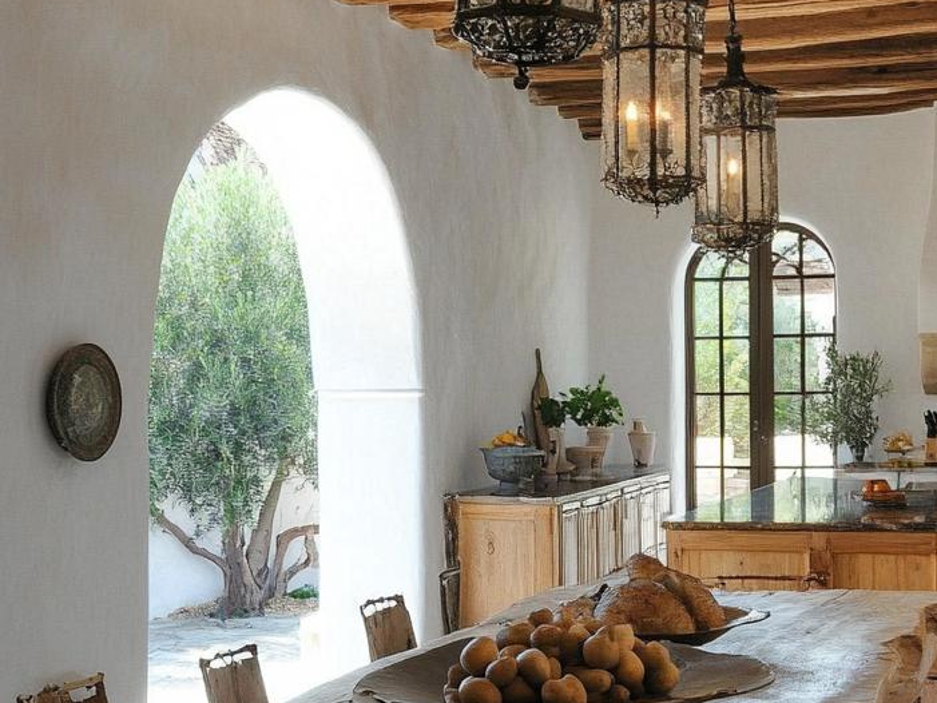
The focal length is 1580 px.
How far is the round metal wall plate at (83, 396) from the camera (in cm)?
494.5
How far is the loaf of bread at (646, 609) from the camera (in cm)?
330.7
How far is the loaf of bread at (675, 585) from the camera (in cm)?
338.7
